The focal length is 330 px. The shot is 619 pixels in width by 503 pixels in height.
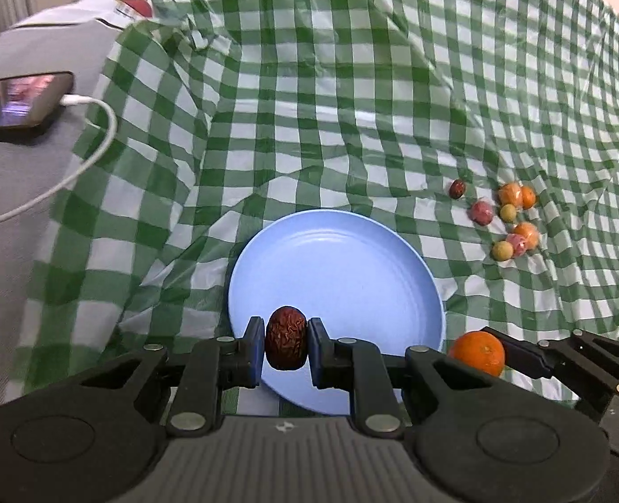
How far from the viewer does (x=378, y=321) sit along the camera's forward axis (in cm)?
29.9

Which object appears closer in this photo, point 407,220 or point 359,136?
point 407,220

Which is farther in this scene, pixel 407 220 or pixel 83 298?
pixel 407 220

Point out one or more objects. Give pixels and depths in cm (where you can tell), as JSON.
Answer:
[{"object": "phone", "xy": [4, 103]}, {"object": "wrinkled red date", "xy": [286, 343], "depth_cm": 12.7}, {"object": "empty blue plate", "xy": [342, 268], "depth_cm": 32.0}, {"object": "white charging cable", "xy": [112, 127]}]

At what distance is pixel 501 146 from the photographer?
1.628 ft

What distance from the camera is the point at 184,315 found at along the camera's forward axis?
26.5 centimetres

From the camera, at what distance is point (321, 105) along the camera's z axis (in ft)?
1.53

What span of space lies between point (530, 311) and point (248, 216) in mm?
359

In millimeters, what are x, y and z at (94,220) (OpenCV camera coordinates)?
(-158, -23, 207)

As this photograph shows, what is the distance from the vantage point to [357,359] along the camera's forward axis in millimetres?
91

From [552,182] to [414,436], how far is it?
0.64 m

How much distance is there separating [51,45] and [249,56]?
1.055 feet

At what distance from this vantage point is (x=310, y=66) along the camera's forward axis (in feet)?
1.52

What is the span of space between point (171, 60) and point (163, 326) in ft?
0.99

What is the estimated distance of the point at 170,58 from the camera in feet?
1.04

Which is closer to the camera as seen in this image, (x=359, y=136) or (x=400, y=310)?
(x=400, y=310)

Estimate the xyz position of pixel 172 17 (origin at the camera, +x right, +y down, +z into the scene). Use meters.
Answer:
(-0.171, -0.302, 0.320)

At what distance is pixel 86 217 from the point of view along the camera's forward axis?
0.20m
